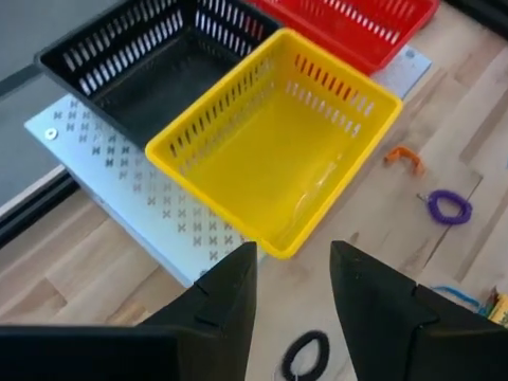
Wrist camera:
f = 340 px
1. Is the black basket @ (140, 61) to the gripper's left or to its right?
I'd say left.
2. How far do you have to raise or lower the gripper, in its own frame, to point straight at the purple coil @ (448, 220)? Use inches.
Move 4.8 inches down.
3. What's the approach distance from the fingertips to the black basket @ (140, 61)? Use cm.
Approximately 22.7 centimeters.
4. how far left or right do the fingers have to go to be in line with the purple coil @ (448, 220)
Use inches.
Estimate: 8.6 inches right.
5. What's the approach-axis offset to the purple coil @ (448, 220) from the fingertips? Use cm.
It's 29.4 centimeters.
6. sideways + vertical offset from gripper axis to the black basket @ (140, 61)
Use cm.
It's 12.1 centimeters left and 6.2 centimeters up.
